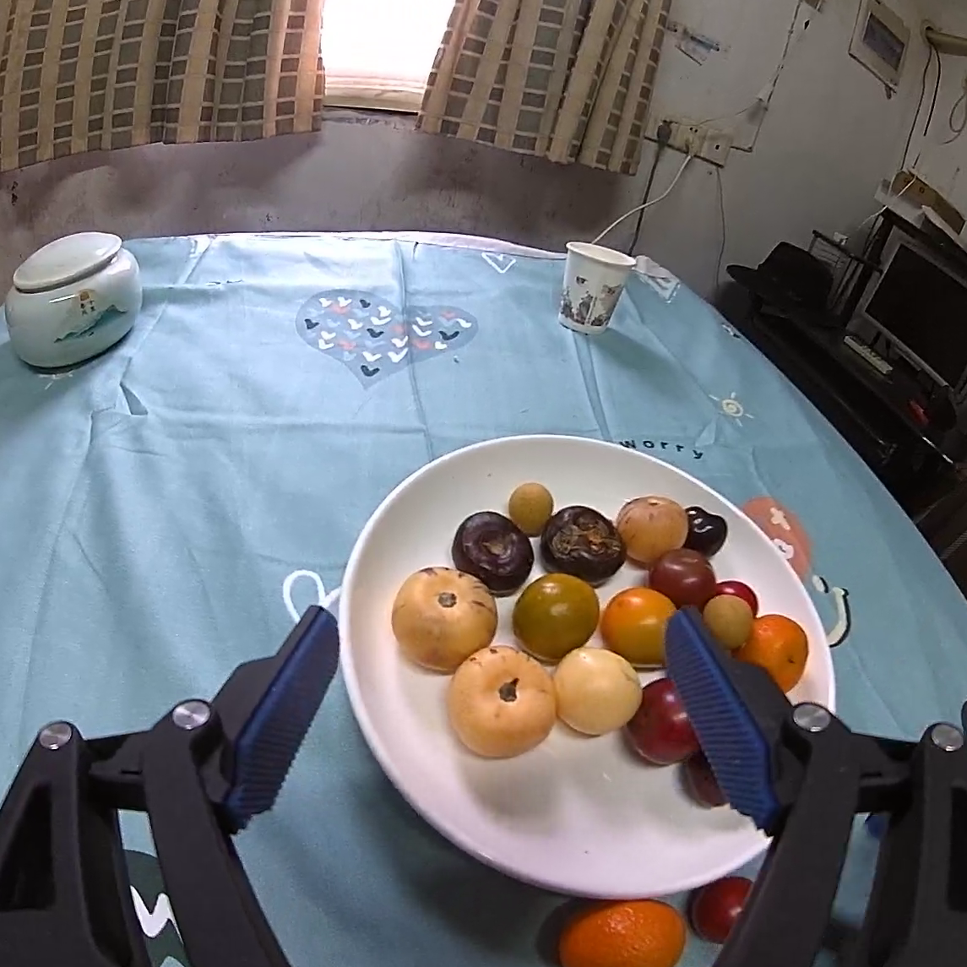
Does the white lidded jar or the orange sit farther from the camera?
white lidded jar

Tell me the width of the paper cup in the real world. Answer in centimetres.
5.8

In three-dimensional space, how far apart are the white plate at column 415, row 748 and the orange at column 774, row 652 (centimetres)?
17.3

Range to the blue patterned tablecloth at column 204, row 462 (centimetres)?
28.3

Which is further off, the monitor or the paper cup?
monitor

how far the blue patterned tablecloth from the paper cup at column 593, row 288
Answer in centimetres.
38.2

